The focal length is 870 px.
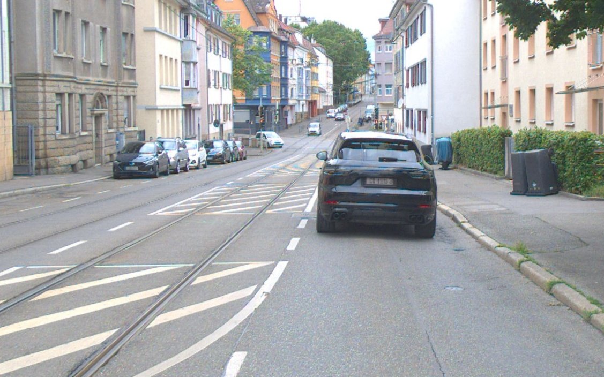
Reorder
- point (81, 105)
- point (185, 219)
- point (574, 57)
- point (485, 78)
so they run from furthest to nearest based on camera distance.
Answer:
point (485, 78) → point (81, 105) → point (574, 57) → point (185, 219)

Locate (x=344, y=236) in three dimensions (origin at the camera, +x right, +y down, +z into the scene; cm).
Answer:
(67, 72, 1348)

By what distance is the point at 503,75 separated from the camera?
4207 cm

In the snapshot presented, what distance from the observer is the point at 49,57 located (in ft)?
116

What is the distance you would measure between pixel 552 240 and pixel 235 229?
5470 millimetres

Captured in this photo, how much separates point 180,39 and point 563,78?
36.5 metres

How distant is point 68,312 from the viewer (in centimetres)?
800

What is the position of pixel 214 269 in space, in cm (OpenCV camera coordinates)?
(-103, 91, 1042)

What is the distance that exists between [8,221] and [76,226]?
1.99 m

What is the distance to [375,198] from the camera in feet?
43.3

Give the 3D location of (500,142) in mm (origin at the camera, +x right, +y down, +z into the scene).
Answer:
(6577, -1451, 28283)

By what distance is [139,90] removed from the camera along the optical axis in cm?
5364

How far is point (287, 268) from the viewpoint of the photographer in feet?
33.4

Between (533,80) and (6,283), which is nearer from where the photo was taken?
(6,283)

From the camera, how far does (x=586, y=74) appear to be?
27.3 metres

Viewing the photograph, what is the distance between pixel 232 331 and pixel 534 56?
30.3 m

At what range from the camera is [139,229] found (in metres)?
15.1

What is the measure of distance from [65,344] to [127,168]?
94.9ft

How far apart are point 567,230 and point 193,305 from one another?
701 cm

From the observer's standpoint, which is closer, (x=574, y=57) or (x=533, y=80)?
(x=574, y=57)

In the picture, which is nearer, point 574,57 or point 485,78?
point 574,57

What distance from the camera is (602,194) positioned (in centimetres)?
1791

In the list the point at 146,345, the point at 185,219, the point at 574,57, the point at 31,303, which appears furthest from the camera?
the point at 574,57
